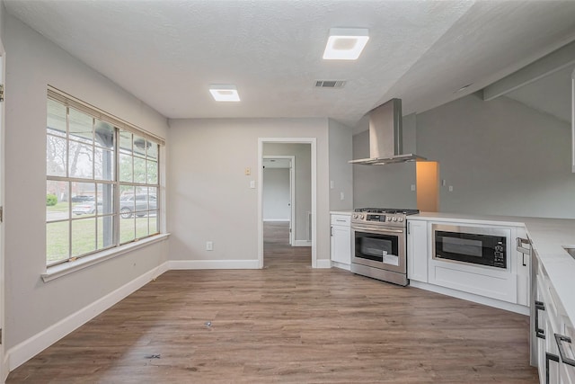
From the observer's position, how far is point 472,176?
18.7 ft

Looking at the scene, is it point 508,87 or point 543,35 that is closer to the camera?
point 543,35

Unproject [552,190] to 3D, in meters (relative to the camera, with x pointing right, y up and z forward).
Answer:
(5.52, 0.04, 5.30)

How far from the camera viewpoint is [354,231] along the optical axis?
3.63m

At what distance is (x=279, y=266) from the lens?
400 cm

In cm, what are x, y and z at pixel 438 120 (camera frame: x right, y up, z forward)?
(337, 158, 568)

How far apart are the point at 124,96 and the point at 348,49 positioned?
7.93ft

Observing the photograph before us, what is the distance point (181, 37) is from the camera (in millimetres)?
1859

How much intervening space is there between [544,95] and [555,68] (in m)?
2.12

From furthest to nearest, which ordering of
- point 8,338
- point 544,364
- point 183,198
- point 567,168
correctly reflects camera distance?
point 567,168 → point 183,198 → point 8,338 → point 544,364

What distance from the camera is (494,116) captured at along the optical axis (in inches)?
217

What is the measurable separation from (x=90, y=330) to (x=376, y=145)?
386 centimetres

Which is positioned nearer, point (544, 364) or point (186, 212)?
point (544, 364)

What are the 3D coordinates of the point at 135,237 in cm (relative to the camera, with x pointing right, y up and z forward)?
(-187, -56, 313)

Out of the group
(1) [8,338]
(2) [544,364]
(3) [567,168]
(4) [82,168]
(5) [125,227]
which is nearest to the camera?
(2) [544,364]

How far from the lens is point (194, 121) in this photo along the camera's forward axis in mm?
3896

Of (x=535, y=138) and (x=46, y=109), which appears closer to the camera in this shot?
(x=46, y=109)

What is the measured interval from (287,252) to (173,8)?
420 cm

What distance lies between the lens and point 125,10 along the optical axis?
1587mm

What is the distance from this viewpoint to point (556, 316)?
946 millimetres

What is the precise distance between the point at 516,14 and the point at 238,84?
2.35 m

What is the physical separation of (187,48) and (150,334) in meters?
2.30

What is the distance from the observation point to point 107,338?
2.01 metres
